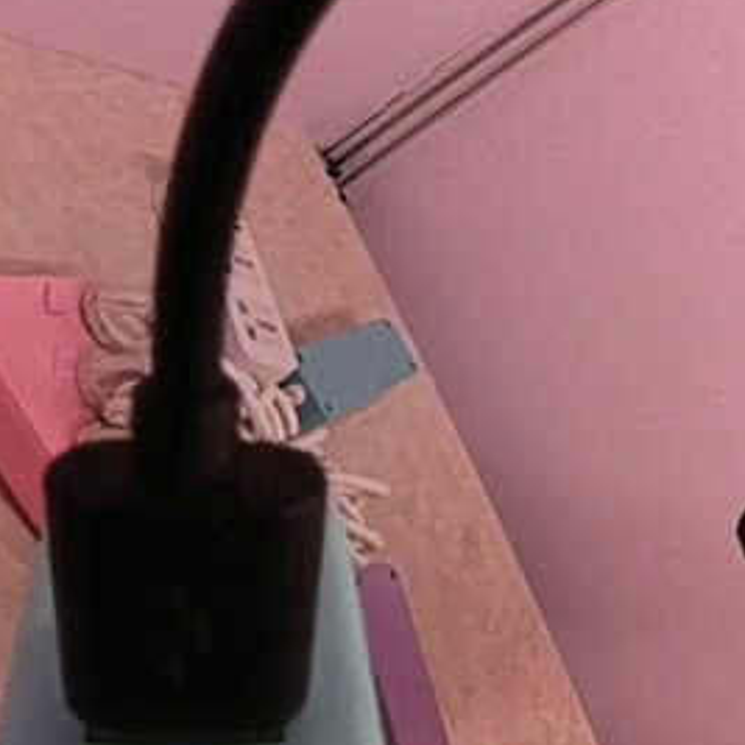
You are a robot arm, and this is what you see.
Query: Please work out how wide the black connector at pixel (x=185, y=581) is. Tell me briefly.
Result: Probably around 1.5 cm.
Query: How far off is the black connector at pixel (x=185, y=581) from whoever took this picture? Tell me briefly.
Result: Looks like 5.6 cm.
